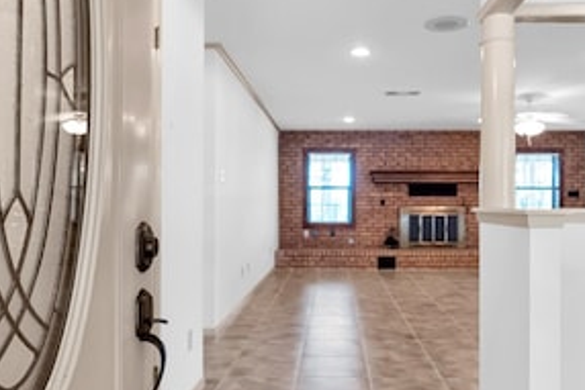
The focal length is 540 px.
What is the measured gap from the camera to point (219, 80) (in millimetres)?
4629

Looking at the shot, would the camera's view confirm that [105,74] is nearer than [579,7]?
Yes

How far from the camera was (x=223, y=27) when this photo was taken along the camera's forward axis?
407cm

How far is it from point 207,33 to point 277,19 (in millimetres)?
638

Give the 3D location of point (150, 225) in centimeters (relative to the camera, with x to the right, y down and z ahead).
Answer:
(-24, 5, 99)

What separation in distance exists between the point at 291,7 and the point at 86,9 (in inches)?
116

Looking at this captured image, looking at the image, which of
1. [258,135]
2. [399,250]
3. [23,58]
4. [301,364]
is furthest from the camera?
[399,250]

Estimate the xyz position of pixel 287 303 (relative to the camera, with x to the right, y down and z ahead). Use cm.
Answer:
(-2, 117, 589)

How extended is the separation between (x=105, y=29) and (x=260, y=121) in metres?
6.50

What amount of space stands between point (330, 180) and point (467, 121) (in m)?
2.58

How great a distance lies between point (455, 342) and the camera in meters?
4.17

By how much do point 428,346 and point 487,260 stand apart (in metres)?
1.76

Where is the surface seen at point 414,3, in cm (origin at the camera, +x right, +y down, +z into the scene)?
(80, -124, 342)

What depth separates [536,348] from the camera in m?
1.94

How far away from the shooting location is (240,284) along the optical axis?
5582 millimetres

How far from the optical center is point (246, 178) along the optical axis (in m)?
6.17

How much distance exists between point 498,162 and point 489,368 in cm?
98

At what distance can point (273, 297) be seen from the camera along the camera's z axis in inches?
247

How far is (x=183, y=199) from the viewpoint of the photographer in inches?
115

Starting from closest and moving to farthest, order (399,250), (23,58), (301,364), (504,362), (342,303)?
(23,58) → (504,362) → (301,364) → (342,303) → (399,250)

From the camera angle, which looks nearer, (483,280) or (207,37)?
(483,280)

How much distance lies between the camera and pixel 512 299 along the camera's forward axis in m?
2.15

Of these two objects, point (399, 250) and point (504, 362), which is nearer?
point (504, 362)
